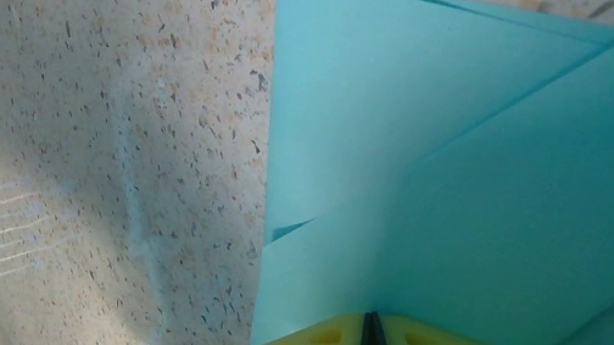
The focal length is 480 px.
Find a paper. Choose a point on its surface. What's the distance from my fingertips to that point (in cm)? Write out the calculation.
Where the fingertips would meet: at (374, 337), depth ≈ 9.3 cm
Paper: at (551, 210), depth ≈ 6.7 cm
Ahead = object depth − fingertip depth = 6.7 − 9.3 = -2.6 cm
Right of the fingertips ≈ 2.4 cm
Down from the fingertips ≈ -2.8 cm
Total distance = √(ahead² + right² + down²) = √((-2.6)² + 2.4² + (-2.8)²) = 4.5 cm
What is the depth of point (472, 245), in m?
0.08
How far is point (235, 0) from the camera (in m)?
0.10
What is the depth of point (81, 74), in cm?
16.7
